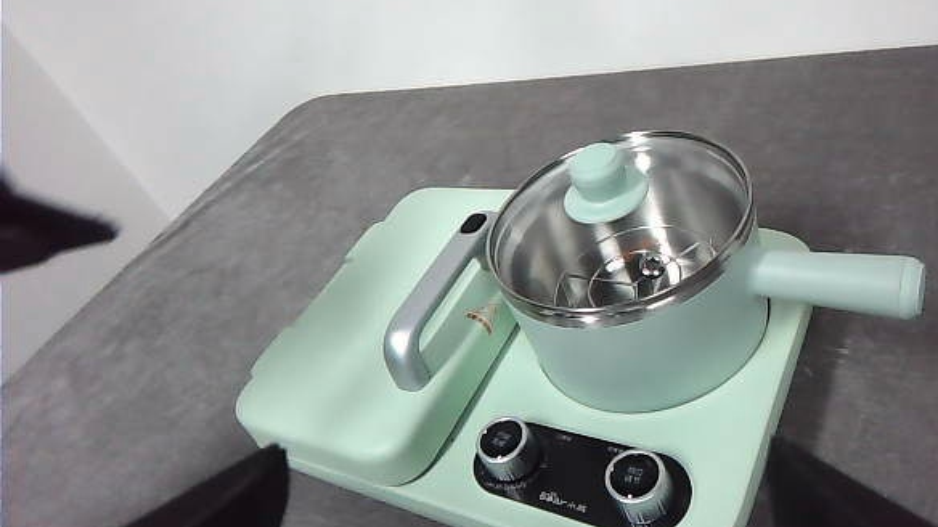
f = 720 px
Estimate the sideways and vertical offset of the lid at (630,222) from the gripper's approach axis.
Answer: You'd move 5.9 cm to the right and 4.1 cm down.
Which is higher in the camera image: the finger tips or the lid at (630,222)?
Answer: In the camera image, the lid at (630,222) appears higher than the finger tips.
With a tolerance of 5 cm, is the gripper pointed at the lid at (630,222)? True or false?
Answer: false
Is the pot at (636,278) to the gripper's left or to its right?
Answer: For the pot, it's right.
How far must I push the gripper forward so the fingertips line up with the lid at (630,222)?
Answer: The lid at (630,222) is 29.8 cm ahead.
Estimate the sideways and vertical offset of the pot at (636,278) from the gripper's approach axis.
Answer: The alignment correction needed for the pot at (636,278) in the tool frame is 6.4 cm to the right and 7.3 cm down.
